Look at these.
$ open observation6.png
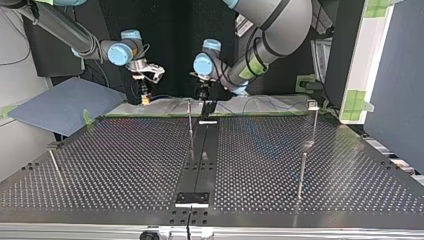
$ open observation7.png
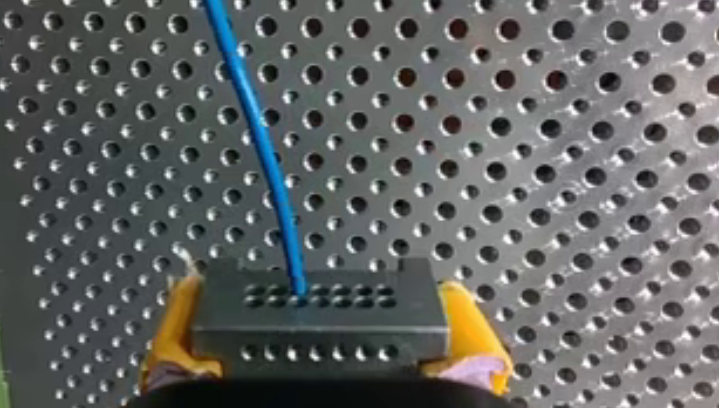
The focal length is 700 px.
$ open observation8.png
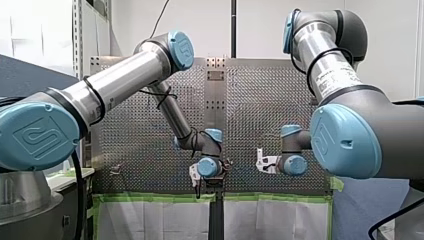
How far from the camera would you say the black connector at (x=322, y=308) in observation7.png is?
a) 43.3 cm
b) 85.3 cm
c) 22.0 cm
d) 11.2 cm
d)
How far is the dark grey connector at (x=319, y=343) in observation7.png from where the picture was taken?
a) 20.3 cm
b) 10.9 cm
b)
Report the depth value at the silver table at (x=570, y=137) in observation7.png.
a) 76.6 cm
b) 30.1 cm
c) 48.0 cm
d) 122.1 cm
b)
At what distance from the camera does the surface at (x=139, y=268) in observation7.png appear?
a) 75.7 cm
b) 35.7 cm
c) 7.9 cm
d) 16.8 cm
b)
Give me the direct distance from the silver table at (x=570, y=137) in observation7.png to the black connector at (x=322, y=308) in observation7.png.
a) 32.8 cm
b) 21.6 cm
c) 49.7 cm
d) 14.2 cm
b)
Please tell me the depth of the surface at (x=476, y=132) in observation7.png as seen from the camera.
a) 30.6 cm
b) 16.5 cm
a)
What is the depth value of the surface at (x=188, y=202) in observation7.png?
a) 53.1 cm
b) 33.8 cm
b)
